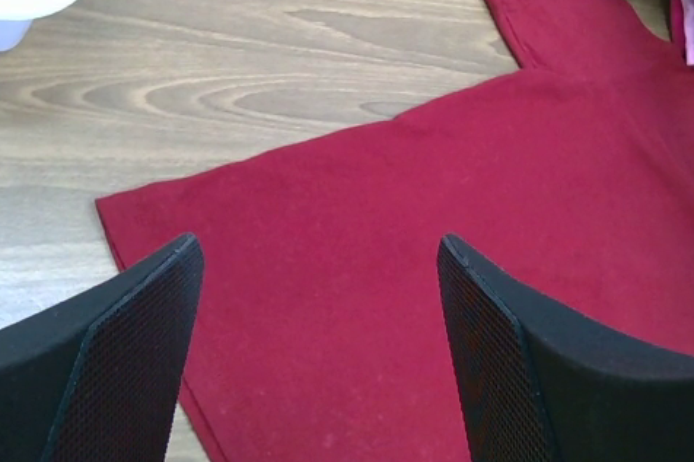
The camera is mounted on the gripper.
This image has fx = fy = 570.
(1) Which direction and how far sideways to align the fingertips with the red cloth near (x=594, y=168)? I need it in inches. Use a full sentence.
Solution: The lateral shift required before the jaws line up with the red cloth near (x=594, y=168) is 9 inches to the right.
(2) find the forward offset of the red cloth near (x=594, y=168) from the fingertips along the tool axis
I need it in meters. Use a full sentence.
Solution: Moving straight along its axis, the tool tip reaches the level of the red cloth near (x=594, y=168) after 0.24 meters.
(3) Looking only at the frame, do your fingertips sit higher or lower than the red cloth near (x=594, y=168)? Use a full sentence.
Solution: The fingertips are lower in the frame.
